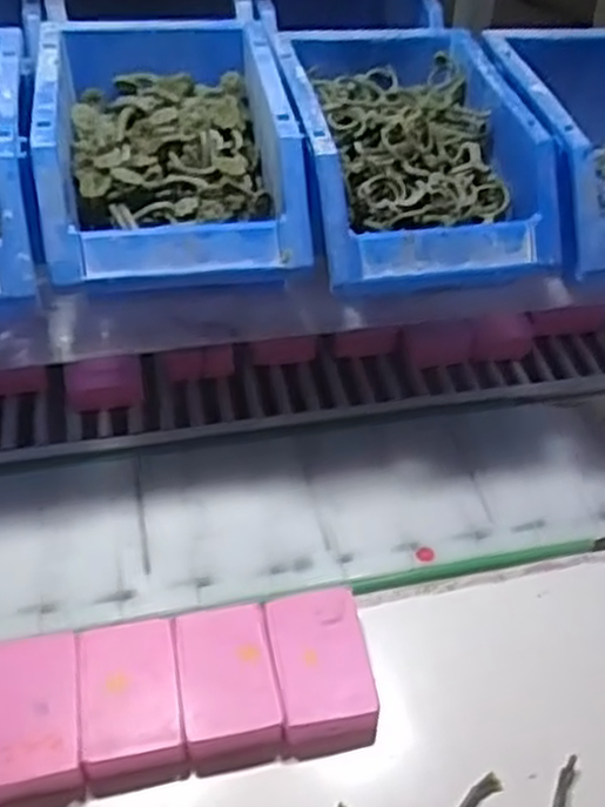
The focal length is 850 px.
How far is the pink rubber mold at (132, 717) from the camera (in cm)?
39.2
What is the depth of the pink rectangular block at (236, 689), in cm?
40.2
